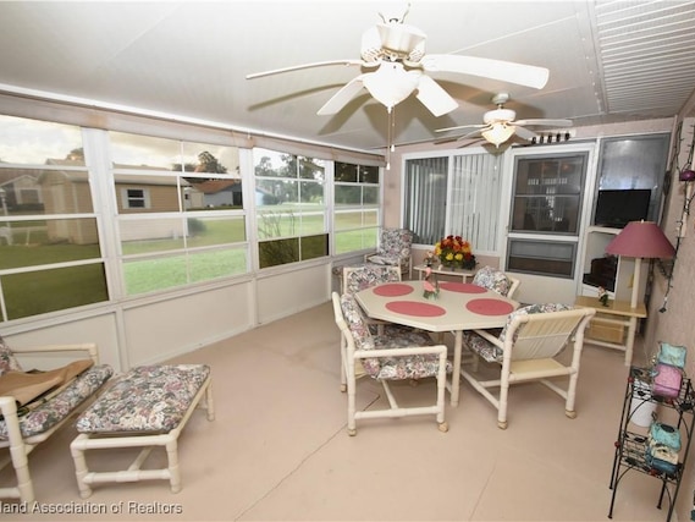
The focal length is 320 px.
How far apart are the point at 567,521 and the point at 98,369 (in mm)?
2694

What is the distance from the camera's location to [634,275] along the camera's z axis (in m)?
2.99

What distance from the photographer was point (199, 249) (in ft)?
11.0

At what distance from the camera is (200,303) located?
11.1 feet

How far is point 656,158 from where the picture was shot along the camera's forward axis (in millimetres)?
3420

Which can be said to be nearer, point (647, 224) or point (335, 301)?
point (335, 301)

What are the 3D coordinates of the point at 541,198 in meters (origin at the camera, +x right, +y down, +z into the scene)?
(2.57, -0.82, 4.25)

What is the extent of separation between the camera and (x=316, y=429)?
2.13 metres

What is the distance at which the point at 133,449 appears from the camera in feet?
6.56

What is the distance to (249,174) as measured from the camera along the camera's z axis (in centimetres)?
365

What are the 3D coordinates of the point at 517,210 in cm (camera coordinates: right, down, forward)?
(235, -69, 445)

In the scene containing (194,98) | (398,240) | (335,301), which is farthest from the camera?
(398,240)

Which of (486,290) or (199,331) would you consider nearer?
(486,290)

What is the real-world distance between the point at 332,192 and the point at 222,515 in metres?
3.91

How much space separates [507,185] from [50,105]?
479 centimetres

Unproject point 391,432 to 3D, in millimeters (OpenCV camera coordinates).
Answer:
(288, 1115, 2109)

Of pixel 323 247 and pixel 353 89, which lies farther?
pixel 323 247

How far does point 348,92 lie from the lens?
1761 mm

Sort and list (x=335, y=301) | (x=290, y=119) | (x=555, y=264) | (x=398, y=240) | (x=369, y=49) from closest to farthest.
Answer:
(x=369, y=49) < (x=335, y=301) < (x=290, y=119) < (x=555, y=264) < (x=398, y=240)

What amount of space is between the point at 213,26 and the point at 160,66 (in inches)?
25.0

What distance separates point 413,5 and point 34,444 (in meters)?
2.74

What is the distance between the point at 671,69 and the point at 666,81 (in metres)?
0.28

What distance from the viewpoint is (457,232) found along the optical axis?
16.5ft
